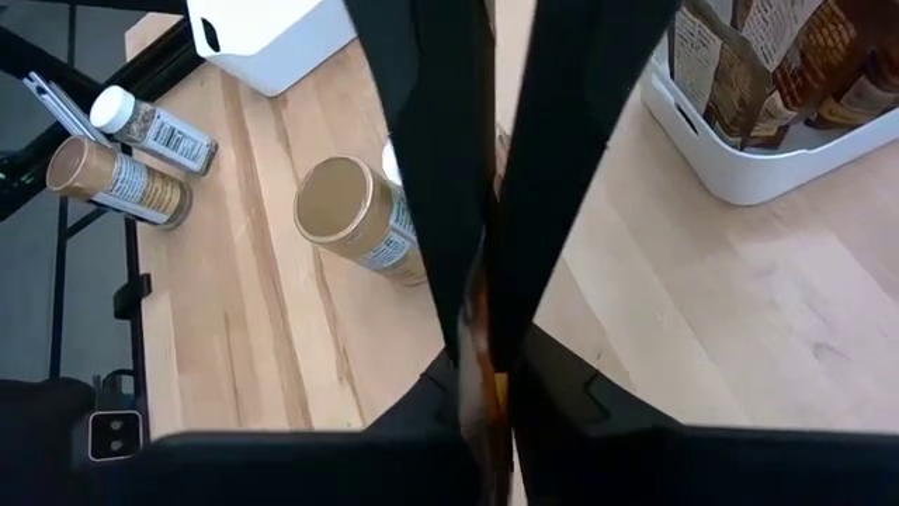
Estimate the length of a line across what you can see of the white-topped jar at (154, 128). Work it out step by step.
Actual span ~ 4.7 cm
Edge pixels: (143, 151), (164, 109)
Apparent span = sqrt((164 - 143)**2 + (151 - 109)**2) = 47 px
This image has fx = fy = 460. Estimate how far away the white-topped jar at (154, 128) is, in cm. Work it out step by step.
Depth = focal length * actual span / apparent span = 460 * 4.7 / 47 = 46.0 cm
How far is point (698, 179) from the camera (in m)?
0.298
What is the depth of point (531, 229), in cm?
6.0
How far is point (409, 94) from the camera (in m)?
0.055
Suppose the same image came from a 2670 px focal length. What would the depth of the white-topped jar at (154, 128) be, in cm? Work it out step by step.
Depth = focal length * actual span / apparent span = 2670 * 4.7 / 47 = 267.0 cm
